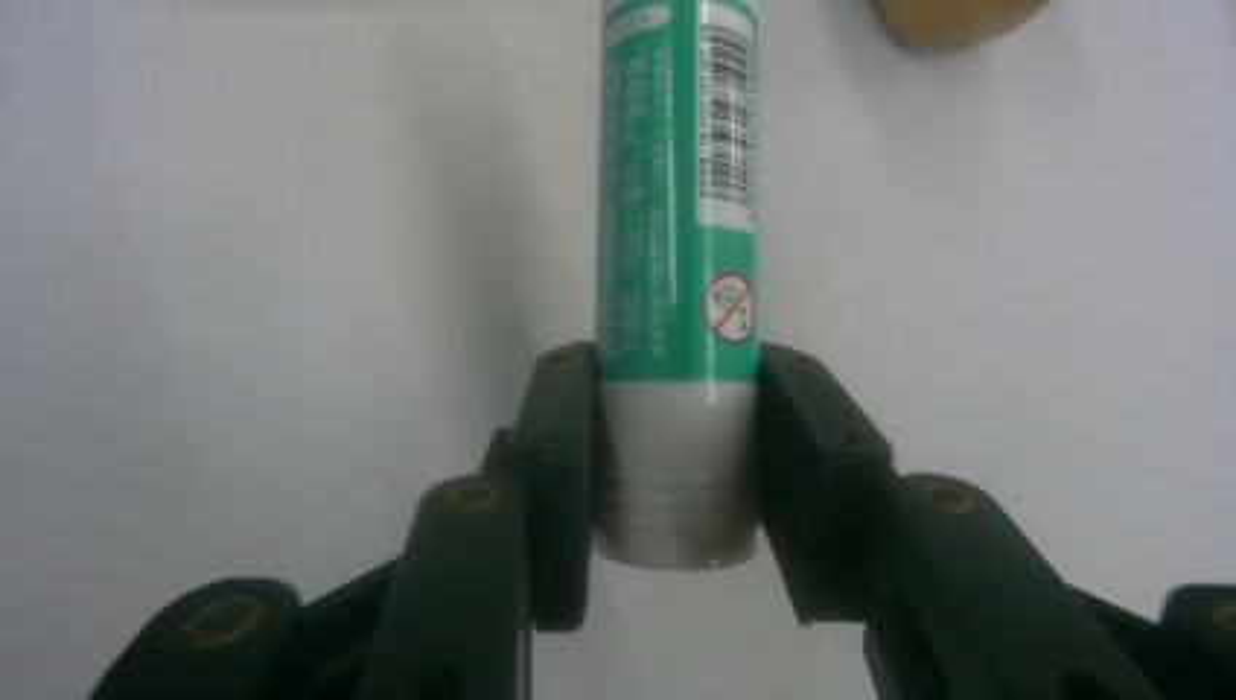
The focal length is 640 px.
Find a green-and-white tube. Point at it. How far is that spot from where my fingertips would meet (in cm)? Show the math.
Where the fingertips would meet: pixel (667, 387), depth ≈ 11.2 cm
Green-and-white tube: pixel (674, 275), depth ≈ 7.4 cm
Forward = object depth - fingertip depth = 7.4 - 11.2 = -3.8 cm
Right of the fingertips ≈ -0.2 cm
Down from the fingertips ≈ -1.5 cm
Straight-line distance = √(forward² + right² + down²) = √((-3.8)² + (-0.2)² + (-1.5)²) = 4.1 cm
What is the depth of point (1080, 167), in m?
0.245
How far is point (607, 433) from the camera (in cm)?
7.8
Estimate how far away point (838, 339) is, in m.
0.187
